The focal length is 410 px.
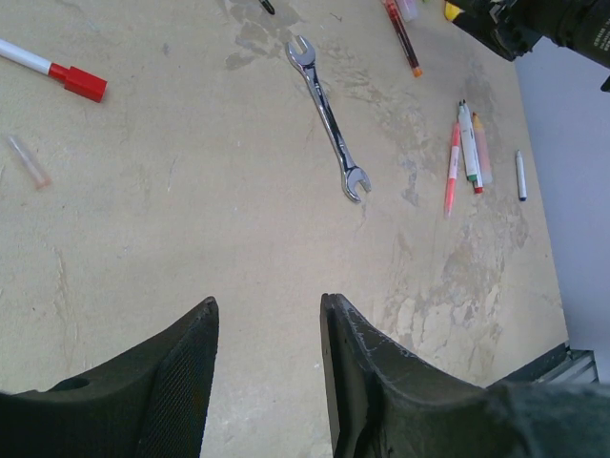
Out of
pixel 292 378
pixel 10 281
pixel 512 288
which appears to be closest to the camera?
pixel 10 281

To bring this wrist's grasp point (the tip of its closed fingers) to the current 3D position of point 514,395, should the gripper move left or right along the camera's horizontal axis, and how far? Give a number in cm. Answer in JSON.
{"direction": "right", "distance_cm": 2.8}

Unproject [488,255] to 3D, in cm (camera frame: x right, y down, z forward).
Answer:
(25.1, 3.6, 56.4)

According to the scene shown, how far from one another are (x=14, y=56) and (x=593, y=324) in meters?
0.847

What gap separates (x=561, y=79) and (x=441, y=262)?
18.26 inches

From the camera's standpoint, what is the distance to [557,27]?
35.7cm

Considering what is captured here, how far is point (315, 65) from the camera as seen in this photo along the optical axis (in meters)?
0.418

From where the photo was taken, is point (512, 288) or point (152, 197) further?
point (512, 288)

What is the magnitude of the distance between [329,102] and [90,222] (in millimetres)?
260

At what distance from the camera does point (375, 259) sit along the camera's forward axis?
0.426 m

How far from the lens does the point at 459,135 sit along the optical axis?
56.0cm

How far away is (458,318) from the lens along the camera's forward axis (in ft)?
1.641

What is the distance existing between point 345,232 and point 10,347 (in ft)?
0.925

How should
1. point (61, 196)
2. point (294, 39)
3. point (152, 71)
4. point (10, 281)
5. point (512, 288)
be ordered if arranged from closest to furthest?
point (10, 281)
point (61, 196)
point (152, 71)
point (294, 39)
point (512, 288)

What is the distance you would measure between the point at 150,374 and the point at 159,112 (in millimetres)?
273

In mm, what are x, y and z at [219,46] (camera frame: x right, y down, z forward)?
(-74, -157, 351)

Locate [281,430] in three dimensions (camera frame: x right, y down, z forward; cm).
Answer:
(-1.9, 16.4, 33.0)

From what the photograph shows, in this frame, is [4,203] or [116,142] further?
[116,142]

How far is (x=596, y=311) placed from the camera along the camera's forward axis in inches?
27.13

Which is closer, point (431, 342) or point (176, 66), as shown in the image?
point (176, 66)

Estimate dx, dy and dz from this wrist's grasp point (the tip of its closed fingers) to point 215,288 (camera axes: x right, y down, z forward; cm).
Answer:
(-5.8, 2.0, 16.7)

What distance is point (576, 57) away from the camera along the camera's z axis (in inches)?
27.28

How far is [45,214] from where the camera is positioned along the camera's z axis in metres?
0.252

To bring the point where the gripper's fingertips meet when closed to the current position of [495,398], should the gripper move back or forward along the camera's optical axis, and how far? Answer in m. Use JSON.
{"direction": "back", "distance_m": 0.114}

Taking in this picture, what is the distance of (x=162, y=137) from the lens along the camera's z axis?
0.307 metres

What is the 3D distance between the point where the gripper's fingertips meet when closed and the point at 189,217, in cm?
18.3

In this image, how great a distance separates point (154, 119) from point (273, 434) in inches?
10.31
